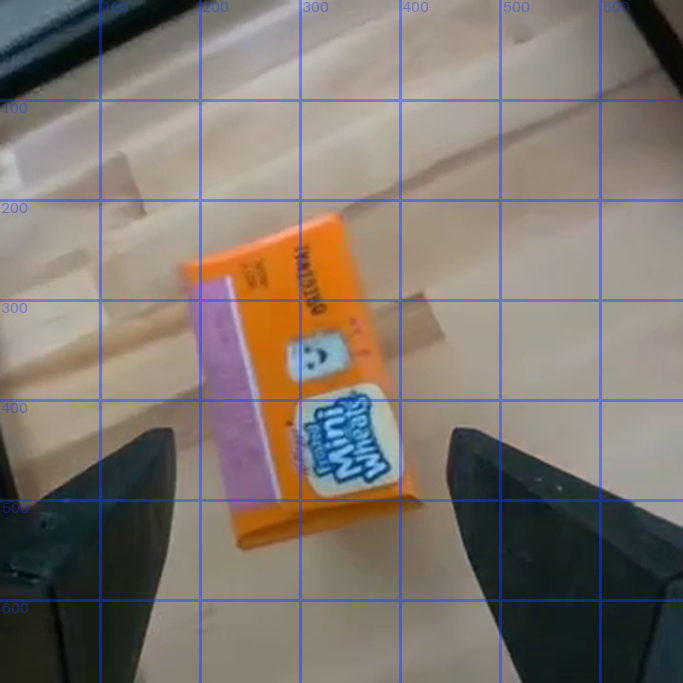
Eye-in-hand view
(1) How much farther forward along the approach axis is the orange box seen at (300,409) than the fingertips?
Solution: 2.9 centimetres from the fingertips.
